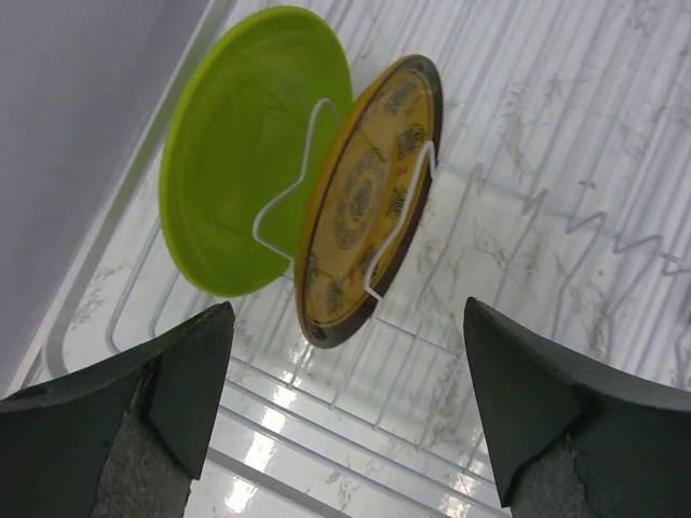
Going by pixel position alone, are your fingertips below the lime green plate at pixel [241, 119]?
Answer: Yes.
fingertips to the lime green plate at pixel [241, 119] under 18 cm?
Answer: Yes
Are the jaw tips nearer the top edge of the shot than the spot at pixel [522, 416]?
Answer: Yes.
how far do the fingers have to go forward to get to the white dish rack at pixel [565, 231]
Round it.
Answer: 5 in.
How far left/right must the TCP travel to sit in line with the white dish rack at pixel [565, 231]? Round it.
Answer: Best guess: 6 in right.
